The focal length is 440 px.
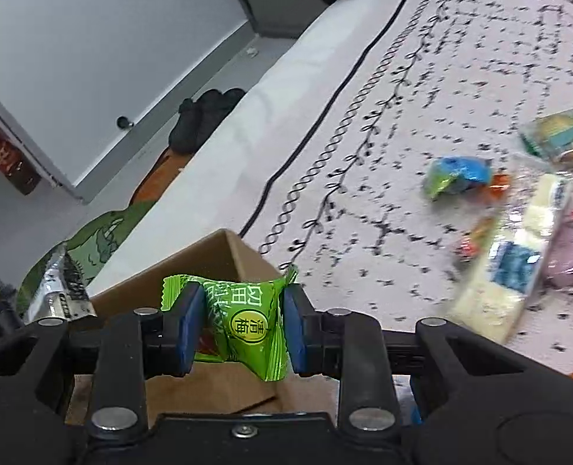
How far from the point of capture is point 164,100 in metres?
1.364

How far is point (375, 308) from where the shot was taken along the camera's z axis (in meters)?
0.293

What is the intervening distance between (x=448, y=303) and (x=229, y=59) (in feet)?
4.731

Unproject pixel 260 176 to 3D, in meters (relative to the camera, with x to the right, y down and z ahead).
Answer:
(-0.024, -0.052, 0.404)

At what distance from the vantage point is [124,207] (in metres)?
1.205

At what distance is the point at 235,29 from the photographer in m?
1.492

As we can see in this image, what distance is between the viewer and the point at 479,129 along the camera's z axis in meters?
0.336

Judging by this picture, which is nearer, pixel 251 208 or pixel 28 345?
pixel 28 345

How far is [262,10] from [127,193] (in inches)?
31.97

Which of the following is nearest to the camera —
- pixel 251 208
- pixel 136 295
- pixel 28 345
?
pixel 28 345

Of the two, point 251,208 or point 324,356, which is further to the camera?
point 251,208

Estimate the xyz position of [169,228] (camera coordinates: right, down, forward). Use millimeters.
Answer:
(-114, -3, 417)

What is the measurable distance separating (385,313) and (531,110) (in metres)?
0.213

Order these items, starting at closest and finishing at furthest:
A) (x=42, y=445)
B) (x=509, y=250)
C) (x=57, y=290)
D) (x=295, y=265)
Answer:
1. (x=42, y=445)
2. (x=57, y=290)
3. (x=509, y=250)
4. (x=295, y=265)

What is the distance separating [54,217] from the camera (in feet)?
4.326

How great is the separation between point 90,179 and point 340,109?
1086 millimetres

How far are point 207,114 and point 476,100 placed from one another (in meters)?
0.977

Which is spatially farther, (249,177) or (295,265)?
(249,177)

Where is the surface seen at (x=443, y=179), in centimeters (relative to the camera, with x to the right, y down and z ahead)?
(11.1, -3.5, 29.6)

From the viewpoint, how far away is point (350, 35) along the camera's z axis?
0.483 metres

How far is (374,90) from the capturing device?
0.412 metres

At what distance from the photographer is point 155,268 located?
0.272 metres

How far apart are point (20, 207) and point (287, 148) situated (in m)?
1.440
